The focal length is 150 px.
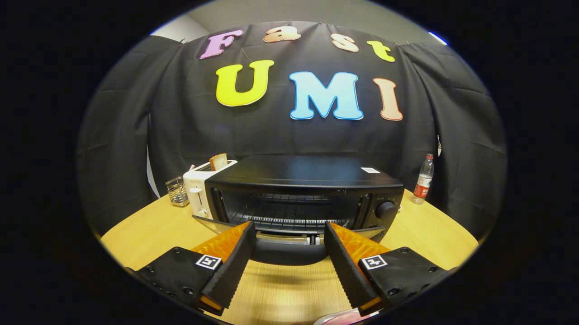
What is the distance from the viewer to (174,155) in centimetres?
64.9

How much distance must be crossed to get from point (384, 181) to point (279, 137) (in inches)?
20.65

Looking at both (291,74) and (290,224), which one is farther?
(291,74)

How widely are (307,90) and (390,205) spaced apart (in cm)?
65.0

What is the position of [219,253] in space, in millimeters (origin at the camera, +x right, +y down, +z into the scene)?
(-51, 68, 76)

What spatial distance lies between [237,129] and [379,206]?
25.92 inches

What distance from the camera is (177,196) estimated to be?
0.42 m

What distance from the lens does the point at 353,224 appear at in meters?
0.23

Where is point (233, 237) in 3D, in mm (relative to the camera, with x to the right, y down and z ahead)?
(-50, 67, 104)

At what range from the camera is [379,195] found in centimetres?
19.7

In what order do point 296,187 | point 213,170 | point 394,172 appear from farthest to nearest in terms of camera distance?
point 394,172, point 213,170, point 296,187

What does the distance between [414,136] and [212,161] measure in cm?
99.2

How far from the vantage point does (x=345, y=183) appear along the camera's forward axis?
20.6 cm

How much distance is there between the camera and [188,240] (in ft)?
0.83

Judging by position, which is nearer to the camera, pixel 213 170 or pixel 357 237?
pixel 357 237

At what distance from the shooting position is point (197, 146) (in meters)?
0.65

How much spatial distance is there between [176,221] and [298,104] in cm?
71.3

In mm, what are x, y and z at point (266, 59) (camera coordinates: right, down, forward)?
(-146, -674, 575)

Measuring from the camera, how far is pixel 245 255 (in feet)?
0.33

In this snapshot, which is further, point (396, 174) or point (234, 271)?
point (396, 174)

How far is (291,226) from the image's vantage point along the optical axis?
0.31 metres

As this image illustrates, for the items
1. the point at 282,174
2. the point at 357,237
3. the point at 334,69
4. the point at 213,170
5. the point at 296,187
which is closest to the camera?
the point at 357,237

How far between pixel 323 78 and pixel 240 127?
49.9 cm
